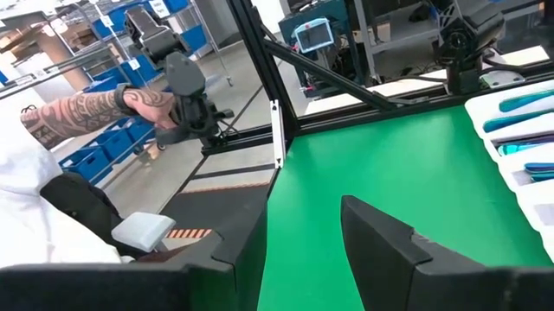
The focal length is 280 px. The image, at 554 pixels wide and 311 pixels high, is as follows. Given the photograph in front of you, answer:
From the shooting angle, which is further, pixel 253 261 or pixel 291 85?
pixel 291 85

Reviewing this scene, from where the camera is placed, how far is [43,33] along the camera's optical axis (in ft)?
11.537

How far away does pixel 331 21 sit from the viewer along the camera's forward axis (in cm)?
244.5

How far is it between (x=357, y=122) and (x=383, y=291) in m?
0.564

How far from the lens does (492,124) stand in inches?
16.65

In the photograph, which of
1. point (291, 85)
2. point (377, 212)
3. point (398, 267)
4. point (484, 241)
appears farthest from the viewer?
point (291, 85)

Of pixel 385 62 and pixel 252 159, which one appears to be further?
pixel 385 62

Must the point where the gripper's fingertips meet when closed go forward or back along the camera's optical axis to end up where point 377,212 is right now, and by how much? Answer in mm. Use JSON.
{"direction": "back", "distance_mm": 20}

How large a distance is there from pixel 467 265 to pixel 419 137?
0.486 meters

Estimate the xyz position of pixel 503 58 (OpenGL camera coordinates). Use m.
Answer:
(0.473, 0.209, -0.584)

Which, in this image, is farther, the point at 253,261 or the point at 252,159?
the point at 252,159

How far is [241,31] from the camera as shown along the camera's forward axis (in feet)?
1.762

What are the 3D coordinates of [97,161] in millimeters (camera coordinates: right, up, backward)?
(-1885, -49, -2894)

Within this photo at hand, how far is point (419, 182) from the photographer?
41.1 cm

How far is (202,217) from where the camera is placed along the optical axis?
205.0cm

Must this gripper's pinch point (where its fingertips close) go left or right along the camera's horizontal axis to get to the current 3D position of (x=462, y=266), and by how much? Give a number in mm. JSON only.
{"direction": "right", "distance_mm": 28}

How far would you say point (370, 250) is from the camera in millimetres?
79

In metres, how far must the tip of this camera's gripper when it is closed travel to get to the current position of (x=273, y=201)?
0.401

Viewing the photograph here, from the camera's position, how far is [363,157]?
50.9 centimetres

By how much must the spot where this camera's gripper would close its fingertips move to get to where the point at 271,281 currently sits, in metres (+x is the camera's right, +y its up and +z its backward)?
(-0.020, -0.146, -0.262)

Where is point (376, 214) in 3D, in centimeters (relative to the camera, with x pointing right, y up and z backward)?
(3.0, -1.8, -8.7)

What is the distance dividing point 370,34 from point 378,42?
0.105m

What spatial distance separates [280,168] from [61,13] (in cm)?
439.1

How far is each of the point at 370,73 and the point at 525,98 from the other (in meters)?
2.343

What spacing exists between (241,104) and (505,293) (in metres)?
3.788

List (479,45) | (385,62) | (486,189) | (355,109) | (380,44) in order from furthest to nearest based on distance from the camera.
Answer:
1. (385,62)
2. (380,44)
3. (355,109)
4. (479,45)
5. (486,189)

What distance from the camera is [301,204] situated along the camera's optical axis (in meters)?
0.471
